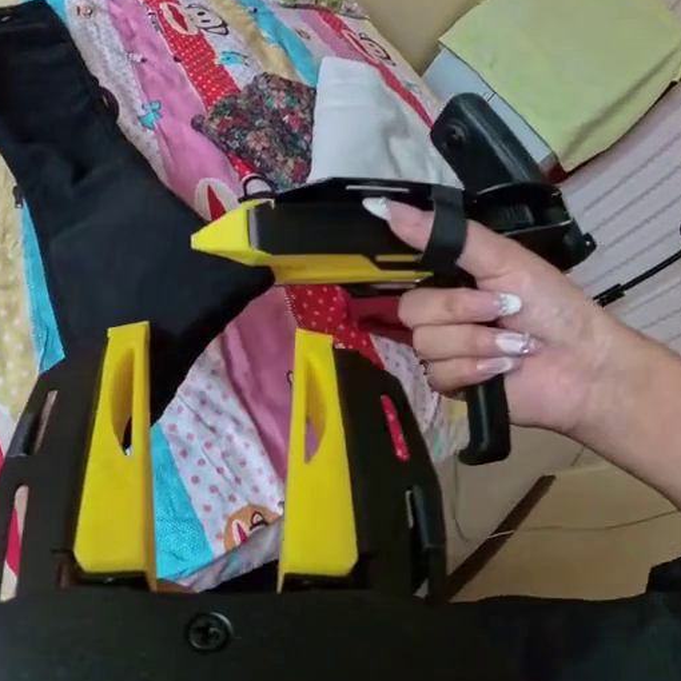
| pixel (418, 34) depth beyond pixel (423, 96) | 869 mm |
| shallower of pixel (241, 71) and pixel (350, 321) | pixel (350, 321) |
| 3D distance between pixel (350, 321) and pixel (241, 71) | 822 mm |
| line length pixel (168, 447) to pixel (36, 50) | 999 mm |
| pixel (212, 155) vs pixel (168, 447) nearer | pixel (168, 447) |
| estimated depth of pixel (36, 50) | 537 mm |
